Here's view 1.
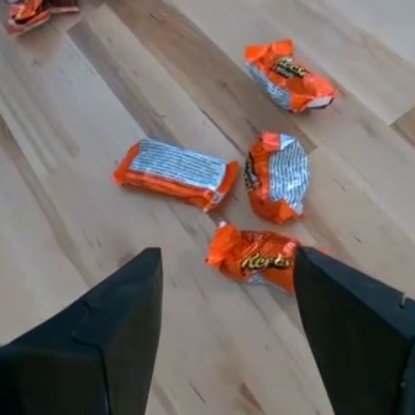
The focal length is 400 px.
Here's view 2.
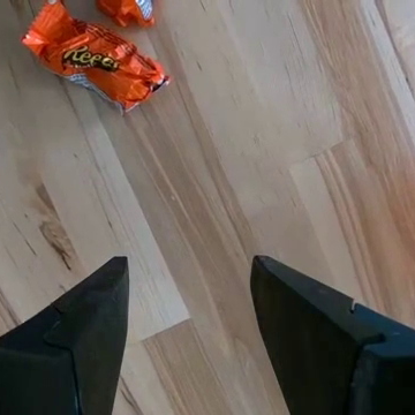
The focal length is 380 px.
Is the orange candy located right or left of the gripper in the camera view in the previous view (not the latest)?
Right.
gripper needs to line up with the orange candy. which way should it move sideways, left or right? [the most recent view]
Left.
